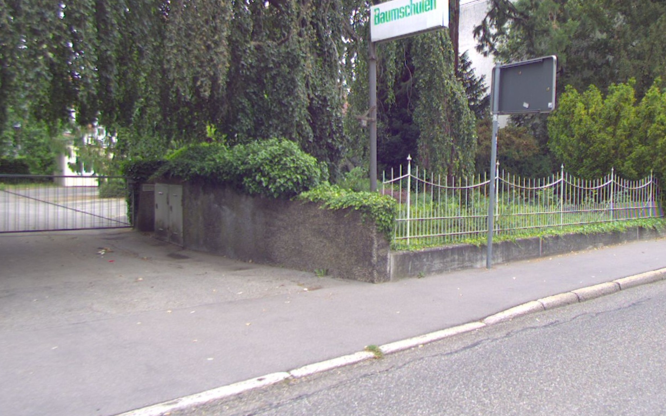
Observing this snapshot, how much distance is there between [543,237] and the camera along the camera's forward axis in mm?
9883

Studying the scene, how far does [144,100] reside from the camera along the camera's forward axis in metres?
13.4

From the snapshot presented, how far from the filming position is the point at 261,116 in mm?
9616

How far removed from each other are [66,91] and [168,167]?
9.91 ft

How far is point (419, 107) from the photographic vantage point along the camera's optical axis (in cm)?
1074

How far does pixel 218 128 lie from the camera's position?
40.4 ft

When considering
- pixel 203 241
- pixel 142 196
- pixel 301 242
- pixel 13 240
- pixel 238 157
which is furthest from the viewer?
pixel 142 196

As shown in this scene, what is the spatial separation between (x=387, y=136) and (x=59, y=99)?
20.7m

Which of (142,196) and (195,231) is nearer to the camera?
(195,231)

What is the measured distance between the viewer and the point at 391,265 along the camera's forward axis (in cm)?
751

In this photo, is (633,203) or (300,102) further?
(633,203)

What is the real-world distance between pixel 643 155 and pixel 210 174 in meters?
11.1

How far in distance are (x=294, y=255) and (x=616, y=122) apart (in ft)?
34.8

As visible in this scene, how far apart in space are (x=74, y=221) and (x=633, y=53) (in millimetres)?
19255

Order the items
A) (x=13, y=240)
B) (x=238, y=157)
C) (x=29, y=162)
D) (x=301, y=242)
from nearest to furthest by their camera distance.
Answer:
(x=301, y=242) → (x=238, y=157) → (x=13, y=240) → (x=29, y=162)

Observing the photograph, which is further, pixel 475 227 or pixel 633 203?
pixel 633 203

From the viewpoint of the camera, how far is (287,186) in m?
8.15

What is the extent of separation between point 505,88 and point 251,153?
4167 millimetres

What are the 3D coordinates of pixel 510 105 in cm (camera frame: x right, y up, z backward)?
(277, 155, -821)

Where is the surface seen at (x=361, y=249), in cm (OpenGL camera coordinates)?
(40, -55, -748)

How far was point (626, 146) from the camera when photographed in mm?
13809

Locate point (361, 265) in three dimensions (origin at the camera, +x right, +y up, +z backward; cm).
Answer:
(39, -77, -750)

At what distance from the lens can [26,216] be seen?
15.7 metres
